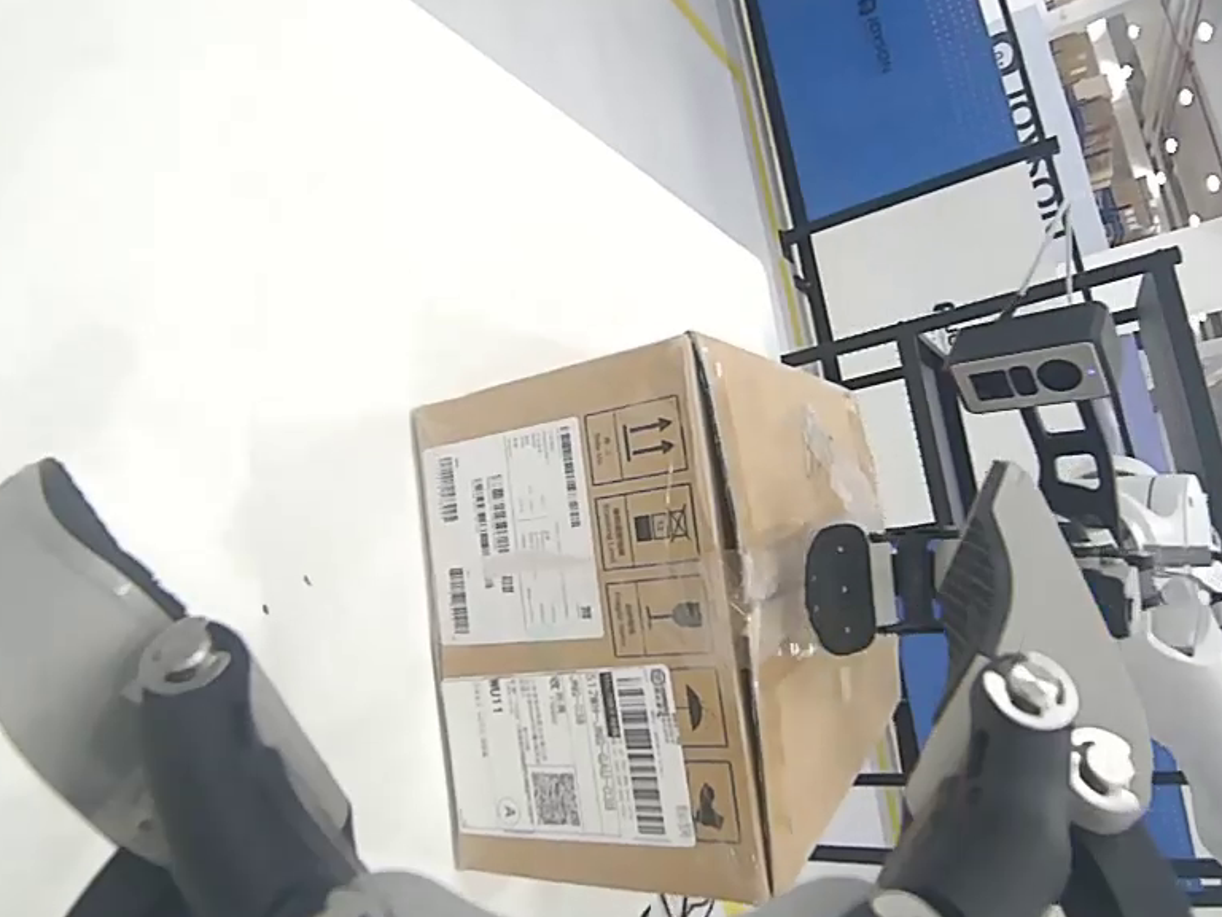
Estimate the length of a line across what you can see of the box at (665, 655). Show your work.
Actual size ≈ 23.1 cm
Endpoints: (632, 350), (691, 893)
Size in pixels = √((691 - 632)² + (893 - 350)²) = 546 px
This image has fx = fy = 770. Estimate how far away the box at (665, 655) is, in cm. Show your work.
Distance = focal length × actual size / size in pixels = 770 × 23.1 / 546 = 32.6 cm
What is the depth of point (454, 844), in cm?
36.6
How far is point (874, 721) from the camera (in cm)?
47.9
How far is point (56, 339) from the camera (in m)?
0.259
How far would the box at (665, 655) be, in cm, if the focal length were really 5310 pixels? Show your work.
Distance = focal length × actual size / size in pixels = 5310 × 23.1 / 546 = 224.7 cm
